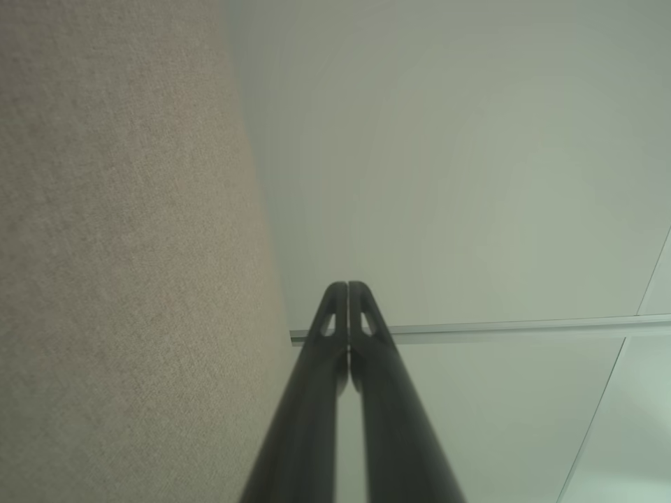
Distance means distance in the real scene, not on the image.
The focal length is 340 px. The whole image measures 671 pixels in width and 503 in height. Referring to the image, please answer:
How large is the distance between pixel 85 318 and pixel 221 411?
0.16 meters

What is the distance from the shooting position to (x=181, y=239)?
0.25 metres

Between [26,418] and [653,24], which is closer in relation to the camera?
[26,418]

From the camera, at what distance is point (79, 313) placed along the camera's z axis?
16.6cm

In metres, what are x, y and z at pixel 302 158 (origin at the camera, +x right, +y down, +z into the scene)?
(-0.067, -0.195, 0.732)

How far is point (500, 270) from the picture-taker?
753mm

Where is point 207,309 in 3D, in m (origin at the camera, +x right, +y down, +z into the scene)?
(-0.103, 0.047, 0.280)

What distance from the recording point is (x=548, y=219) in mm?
684

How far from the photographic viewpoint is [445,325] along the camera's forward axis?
85.4 cm

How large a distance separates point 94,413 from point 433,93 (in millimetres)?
664

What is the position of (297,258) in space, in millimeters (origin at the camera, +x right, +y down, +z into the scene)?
(-92, 19, 847)

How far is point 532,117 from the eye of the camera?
60.8cm

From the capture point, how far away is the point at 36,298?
146 millimetres

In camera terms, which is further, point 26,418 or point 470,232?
point 470,232

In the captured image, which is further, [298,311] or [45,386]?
[298,311]

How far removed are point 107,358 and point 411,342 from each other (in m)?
0.81

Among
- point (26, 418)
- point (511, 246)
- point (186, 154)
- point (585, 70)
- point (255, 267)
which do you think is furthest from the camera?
point (511, 246)

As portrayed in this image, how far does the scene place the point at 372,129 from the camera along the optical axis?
0.68 metres

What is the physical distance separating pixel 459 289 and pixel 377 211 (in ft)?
0.90

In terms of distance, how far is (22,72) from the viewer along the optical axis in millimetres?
145

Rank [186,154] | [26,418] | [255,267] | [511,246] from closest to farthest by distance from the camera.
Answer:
[26,418] < [186,154] < [255,267] < [511,246]

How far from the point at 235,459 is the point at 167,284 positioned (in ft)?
0.61

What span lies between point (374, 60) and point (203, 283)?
1.764 ft
